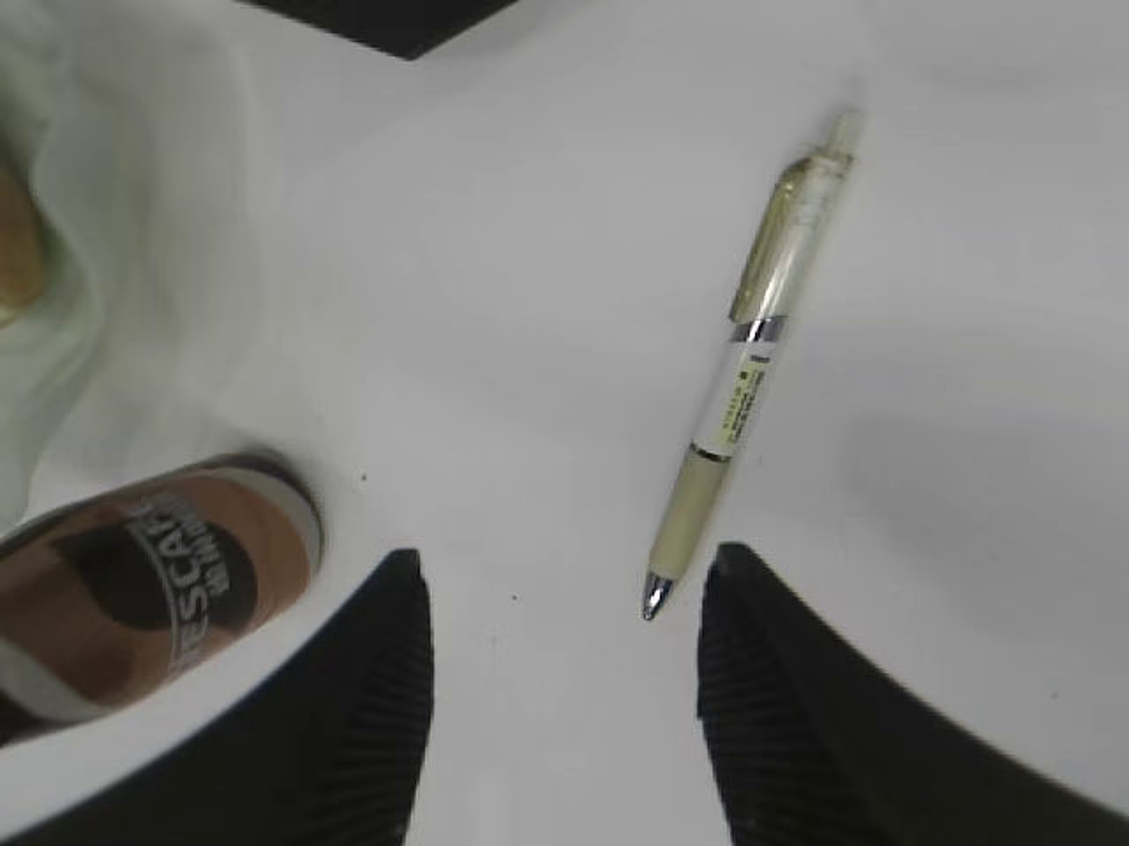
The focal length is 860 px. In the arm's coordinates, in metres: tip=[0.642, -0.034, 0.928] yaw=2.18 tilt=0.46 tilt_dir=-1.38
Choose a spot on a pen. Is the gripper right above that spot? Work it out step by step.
Pen: pixel (748, 360)
Where the gripper would land: (738, 384)
Error right in the image ≈ 0.002 m
Error up in the image ≈ 0.007 m
Image right, in the arm's axes = (cos(yaw), sin(yaw)) = (cos(2.18), sin(2.18)) = (-0.572, 0.820)
Image up, in the arm's axes = (-sin(yaw), cos(yaw)) = (-0.820, -0.572)
Move = error right × image right + error up × image up = 0.002 × (-0.572, 0.820) + 0.007 × (-0.820, -0.572) = (-0.007, -0.002) m
New position = tip + move = (0.642, -0.034) + (-0.007, -0.002) = (0.635, -0.036) m
Distance to move = √((-0.007)² + (-0.002)²) = 0.007 m
Lined up (within 0.02 m)? 0.007 < 0.02, so yes
